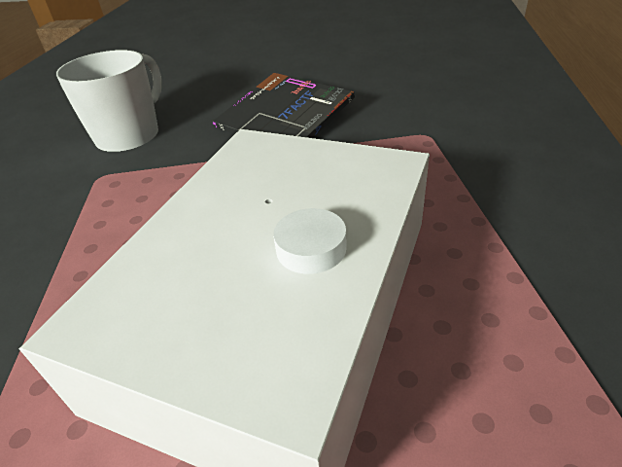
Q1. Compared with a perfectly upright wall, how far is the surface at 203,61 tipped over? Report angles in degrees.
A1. 90 degrees

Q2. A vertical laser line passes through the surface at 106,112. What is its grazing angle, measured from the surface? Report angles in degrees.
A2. 5 degrees

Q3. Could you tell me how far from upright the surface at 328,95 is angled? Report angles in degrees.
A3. 81 degrees

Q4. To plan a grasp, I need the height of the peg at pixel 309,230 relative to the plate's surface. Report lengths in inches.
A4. 0.5 inches

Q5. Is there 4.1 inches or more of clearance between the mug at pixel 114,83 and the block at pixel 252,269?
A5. yes

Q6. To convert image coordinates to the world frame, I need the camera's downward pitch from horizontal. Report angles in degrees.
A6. 41 degrees

